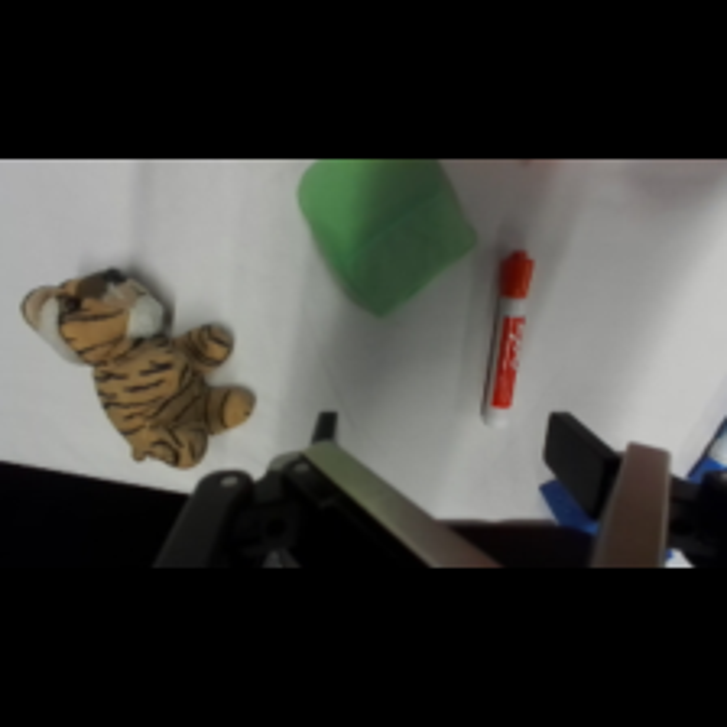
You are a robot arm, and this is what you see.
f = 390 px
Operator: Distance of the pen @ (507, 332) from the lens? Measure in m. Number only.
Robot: 0.268
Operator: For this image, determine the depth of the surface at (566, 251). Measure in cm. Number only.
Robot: 26.1
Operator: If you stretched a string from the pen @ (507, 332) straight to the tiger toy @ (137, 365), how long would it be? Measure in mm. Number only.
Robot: 233
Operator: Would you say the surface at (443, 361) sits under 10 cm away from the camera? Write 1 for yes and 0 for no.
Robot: 0
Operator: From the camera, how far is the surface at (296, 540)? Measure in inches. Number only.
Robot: 4.1
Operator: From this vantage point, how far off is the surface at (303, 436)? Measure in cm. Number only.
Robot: 31.5
